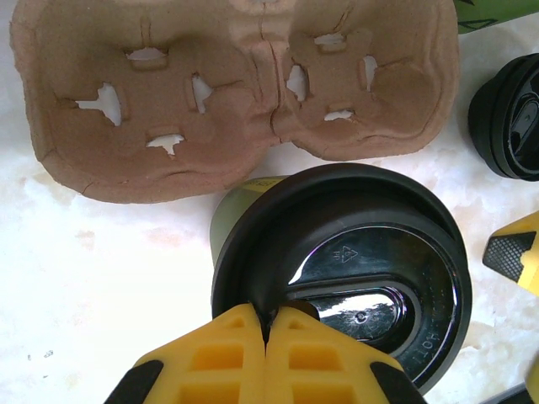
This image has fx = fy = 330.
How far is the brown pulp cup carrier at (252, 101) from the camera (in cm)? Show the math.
Actual size: about 20.7 cm
Endpoints: (26, 101), (451, 101)
Apparent size = 451 - 26 = 425 px
Depth = focal length * actual size / apparent size = 330 * 20.7 / 425 = 16.1 cm
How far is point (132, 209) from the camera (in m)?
0.191
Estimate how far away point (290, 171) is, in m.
0.217
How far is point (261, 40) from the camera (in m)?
0.162
